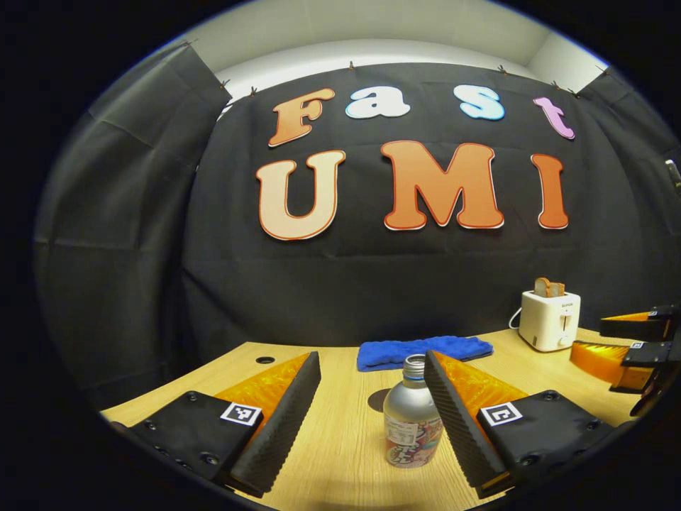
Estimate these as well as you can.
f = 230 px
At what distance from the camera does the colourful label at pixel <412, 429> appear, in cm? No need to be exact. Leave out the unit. 14
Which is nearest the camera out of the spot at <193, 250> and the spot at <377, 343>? spot at <377, 343>
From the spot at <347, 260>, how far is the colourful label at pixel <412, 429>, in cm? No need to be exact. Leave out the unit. 47
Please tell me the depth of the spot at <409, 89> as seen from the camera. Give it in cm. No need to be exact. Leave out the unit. 58
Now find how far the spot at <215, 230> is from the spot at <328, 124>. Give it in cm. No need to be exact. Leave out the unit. 53
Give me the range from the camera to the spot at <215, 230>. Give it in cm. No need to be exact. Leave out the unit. 66
